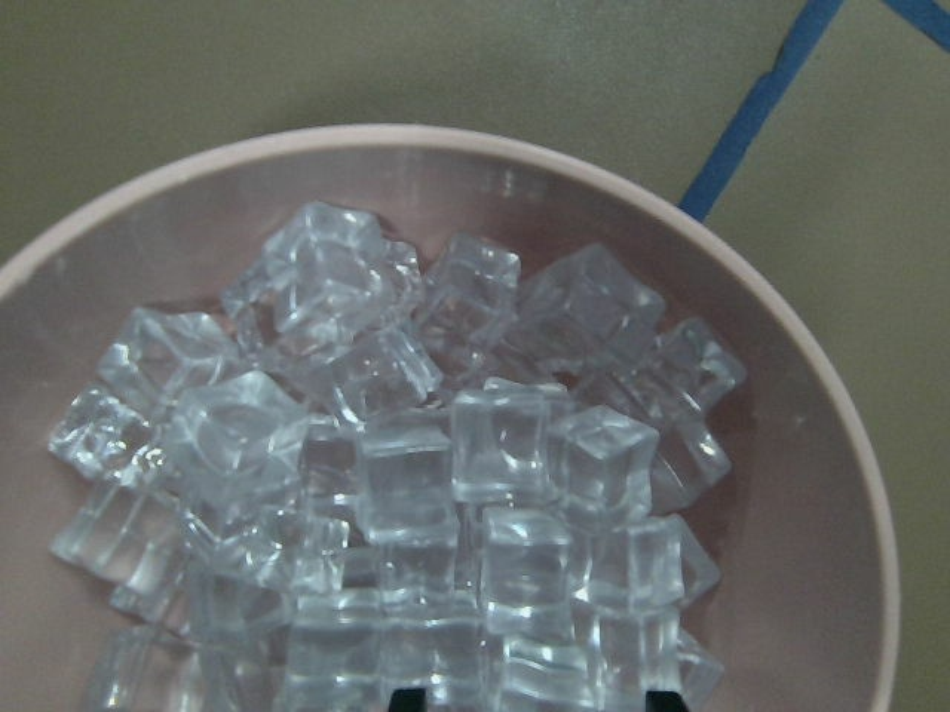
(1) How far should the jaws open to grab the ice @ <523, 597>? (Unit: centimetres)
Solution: about 2.1 centimetres
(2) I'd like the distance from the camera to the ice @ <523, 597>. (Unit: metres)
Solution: about 0.167 metres
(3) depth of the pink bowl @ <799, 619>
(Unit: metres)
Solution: about 0.161 metres
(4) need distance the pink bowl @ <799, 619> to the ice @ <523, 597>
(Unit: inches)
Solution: about 2.5 inches
